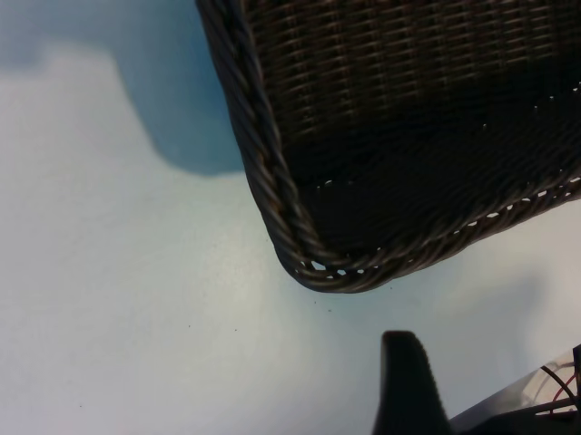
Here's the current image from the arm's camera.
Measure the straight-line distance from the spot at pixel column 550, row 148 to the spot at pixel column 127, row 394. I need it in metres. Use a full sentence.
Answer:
The estimated distance from the spot at pixel column 127, row 394 to the spot at pixel column 550, row 148 is 0.268 metres.
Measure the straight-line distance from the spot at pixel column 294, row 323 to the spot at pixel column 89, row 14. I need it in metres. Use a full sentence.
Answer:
The estimated distance from the spot at pixel column 89, row 14 to the spot at pixel column 294, row 323 is 0.207 metres.
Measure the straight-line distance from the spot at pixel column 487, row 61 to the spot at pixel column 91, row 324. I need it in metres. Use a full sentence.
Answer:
The estimated distance from the spot at pixel column 91, row 324 to the spot at pixel column 487, row 61 is 0.271 metres.
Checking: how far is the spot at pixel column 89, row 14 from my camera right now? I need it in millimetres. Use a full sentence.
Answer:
The spot at pixel column 89, row 14 appears at a camera distance of 217 millimetres.
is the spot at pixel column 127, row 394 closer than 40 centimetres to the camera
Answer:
yes
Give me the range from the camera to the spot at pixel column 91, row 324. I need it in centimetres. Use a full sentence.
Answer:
The spot at pixel column 91, row 324 sits 25.3 centimetres from the camera.
